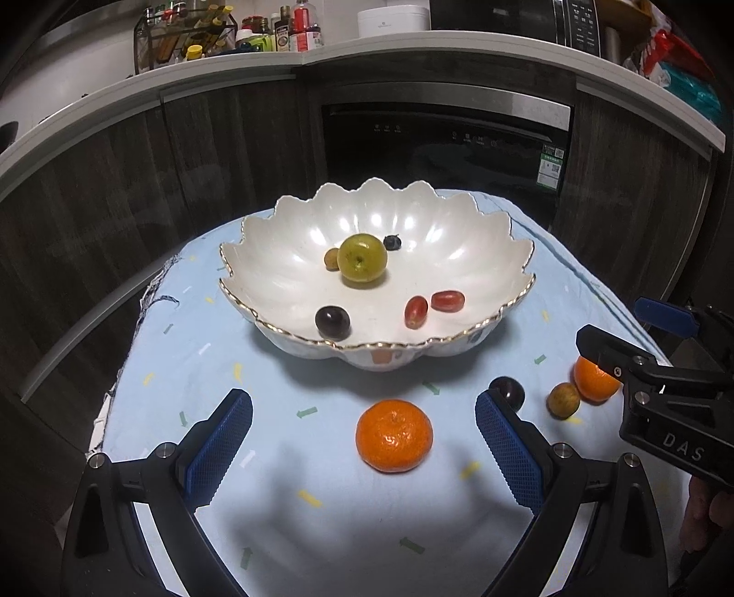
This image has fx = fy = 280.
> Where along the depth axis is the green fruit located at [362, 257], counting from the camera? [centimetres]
25.1 centimetres
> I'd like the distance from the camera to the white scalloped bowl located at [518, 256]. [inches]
8.6 inches
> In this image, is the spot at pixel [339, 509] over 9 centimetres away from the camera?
Yes
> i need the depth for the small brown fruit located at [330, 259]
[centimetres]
28.9 centimetres
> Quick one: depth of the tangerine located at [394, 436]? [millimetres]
139 millimetres
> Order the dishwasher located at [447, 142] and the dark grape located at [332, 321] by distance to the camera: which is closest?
The dark grape
